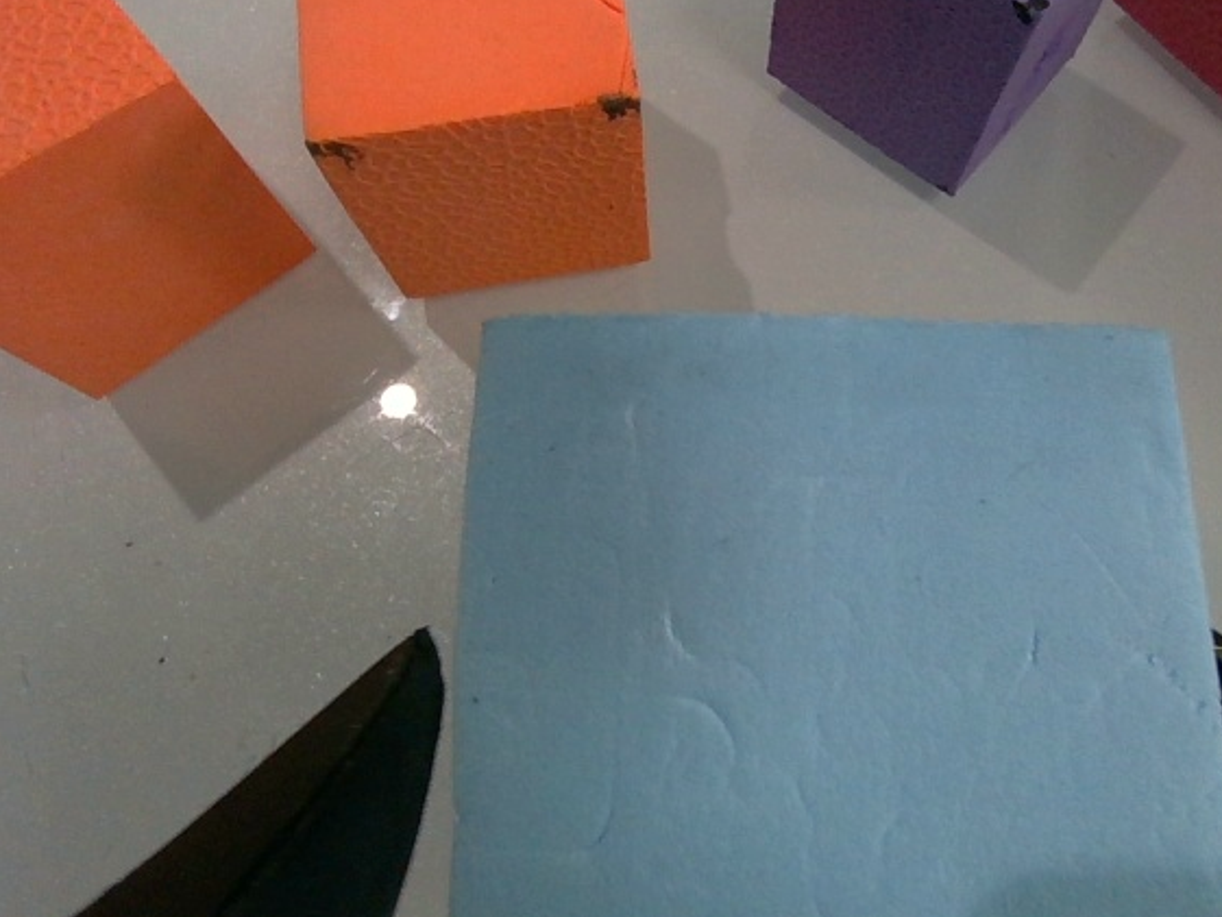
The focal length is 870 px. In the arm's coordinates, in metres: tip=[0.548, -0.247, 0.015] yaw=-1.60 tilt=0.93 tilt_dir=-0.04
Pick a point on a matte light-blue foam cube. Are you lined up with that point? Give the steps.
Matte light-blue foam cube: at (826, 643)
Going straight down, the gripper lands at: (770, 622)
Error right in the picture ≈ 0.000 m
Error up in the picture ≈ -0.009 m
Picture right, in the arm's axes = (cos(yaw), sin(yaw)) = (cos(-1.60), sin(-1.60)) = (-0.029, -1.000)
Picture up, in the arm's axes = (-sin(yaw), cos(yaw)) = (1.000, -0.029)
Move = error right · picture right + error up · picture up = 0.000 · (-0.029, -1.000) + (-0.009) · (1.000, -0.029) = (-0.009, 0.000) m
New position = tip + move = (0.548, -0.247) + (-0.009, 0.000) = (0.539, -0.247) m
Length of the move = √((-0.009)² + 0.000²) = 0.009 m
Lined up (within 0.02 m)? 0.009 < 0.02, so yes
